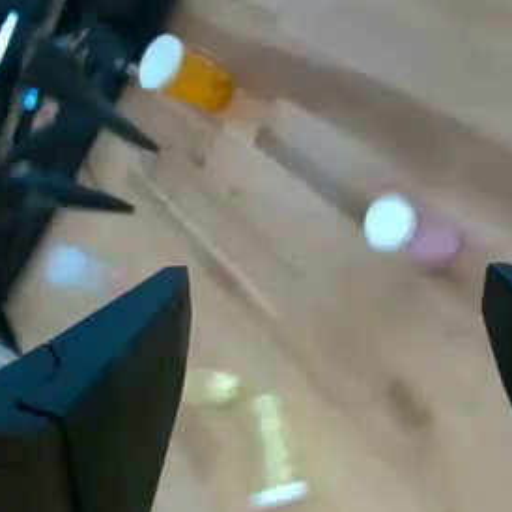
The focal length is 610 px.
the white round cap at (391, 221) real width ... 1 inch
